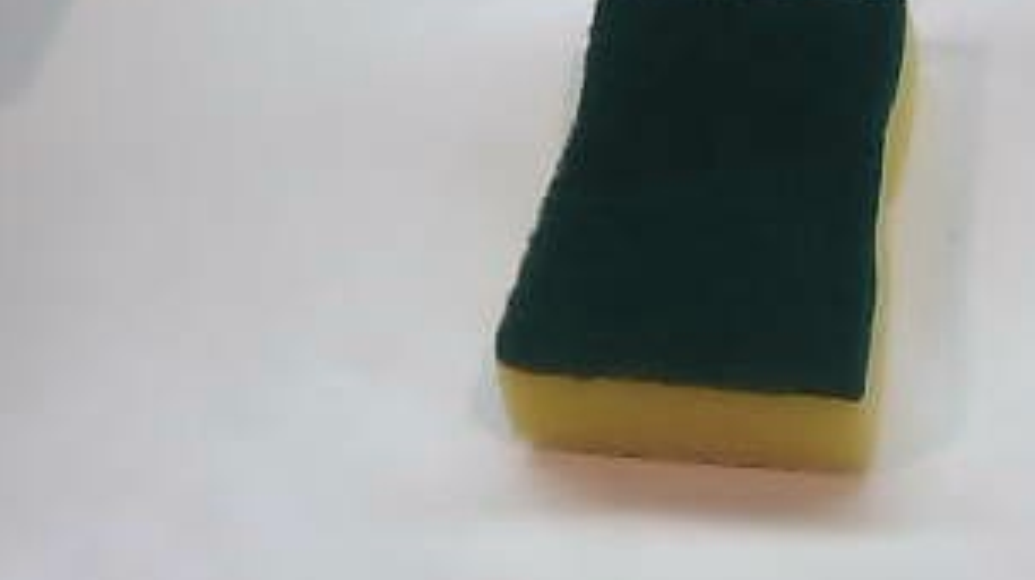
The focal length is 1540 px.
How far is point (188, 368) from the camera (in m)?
0.33
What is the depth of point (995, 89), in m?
0.34
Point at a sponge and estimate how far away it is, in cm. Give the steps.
Pixel: (690, 310)
Edges: (548, 197), (876, 229)
Apparent size = sqrt((876 - 548)**2 + (229 - 197)**2) = 330 px
Real size ~ 6.5 cm
Distance = focal length * real size / apparent size = 1540 * 6.5 / 330 = 30.3 cm
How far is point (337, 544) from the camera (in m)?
0.29
